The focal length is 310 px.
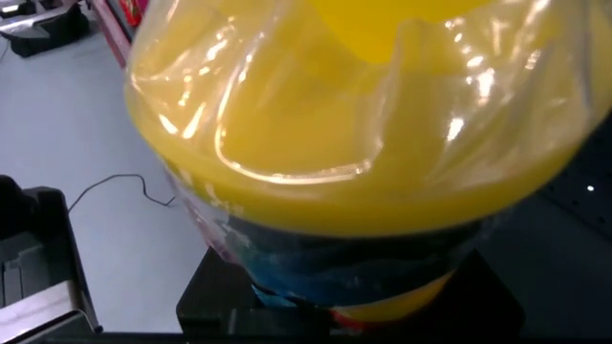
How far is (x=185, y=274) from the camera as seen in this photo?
120.6 cm

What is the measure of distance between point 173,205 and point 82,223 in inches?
16.25

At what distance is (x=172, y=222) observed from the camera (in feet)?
4.434

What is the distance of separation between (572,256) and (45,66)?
9.309 feet

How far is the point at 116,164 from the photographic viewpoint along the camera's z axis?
5.167ft

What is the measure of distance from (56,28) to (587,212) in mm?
2562

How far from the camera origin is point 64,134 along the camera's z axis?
173.3cm

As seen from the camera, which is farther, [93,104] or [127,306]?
[93,104]

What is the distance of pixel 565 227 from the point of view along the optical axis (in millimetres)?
303

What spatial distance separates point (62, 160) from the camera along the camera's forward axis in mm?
1623

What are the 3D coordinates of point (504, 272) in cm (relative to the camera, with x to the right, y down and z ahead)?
(17.4, 8.8, 27.3)

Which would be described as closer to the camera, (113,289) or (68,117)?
(113,289)

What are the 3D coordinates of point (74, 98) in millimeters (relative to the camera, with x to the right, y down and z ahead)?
(-1407, -444, 1909)

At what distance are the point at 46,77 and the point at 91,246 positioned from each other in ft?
4.661

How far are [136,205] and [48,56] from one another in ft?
5.271

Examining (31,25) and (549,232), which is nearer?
(549,232)

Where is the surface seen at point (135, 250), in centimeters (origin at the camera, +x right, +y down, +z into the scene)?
(-69.9, 32.8, 129.2)

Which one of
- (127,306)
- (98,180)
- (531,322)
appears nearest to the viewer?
(531,322)

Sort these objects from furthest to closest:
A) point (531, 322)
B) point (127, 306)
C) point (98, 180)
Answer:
1. point (98, 180)
2. point (127, 306)
3. point (531, 322)

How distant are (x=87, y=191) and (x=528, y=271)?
68.44 inches

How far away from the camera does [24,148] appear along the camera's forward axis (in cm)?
169.2

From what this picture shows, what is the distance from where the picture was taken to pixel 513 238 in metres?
0.295

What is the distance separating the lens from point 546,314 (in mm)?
250
